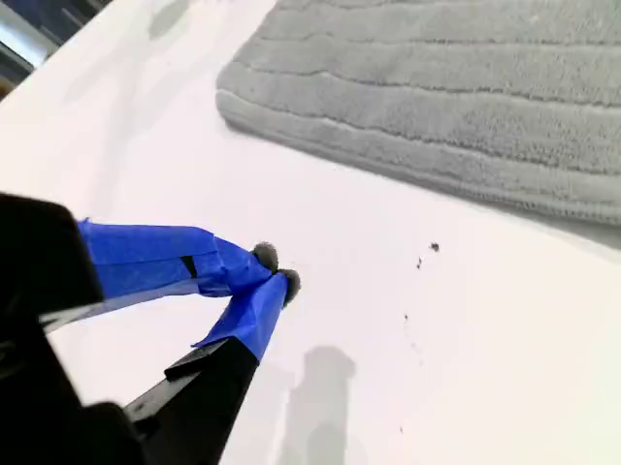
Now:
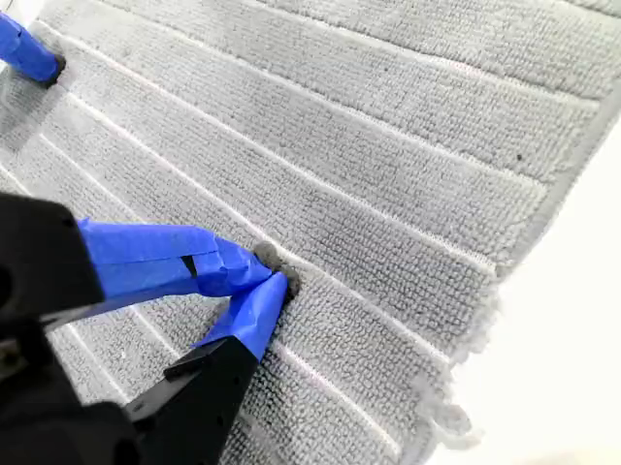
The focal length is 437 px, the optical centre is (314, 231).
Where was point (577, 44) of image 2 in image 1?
out of view
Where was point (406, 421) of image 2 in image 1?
out of view
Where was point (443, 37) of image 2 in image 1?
out of view
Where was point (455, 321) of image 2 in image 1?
out of view
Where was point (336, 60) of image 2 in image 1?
out of view
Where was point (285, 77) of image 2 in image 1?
out of view
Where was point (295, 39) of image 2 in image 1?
out of view
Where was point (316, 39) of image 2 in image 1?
out of view
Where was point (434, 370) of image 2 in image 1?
out of view
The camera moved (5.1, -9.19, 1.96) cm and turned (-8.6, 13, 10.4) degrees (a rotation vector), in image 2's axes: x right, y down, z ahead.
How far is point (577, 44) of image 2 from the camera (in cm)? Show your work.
Same point in image 1: out of view, so can't triangulate
Depth ≈ 12.2 cm
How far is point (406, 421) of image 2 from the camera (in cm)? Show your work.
Same point in image 1: out of view, so can't triangulate
Depth ≈ 11.5 cm
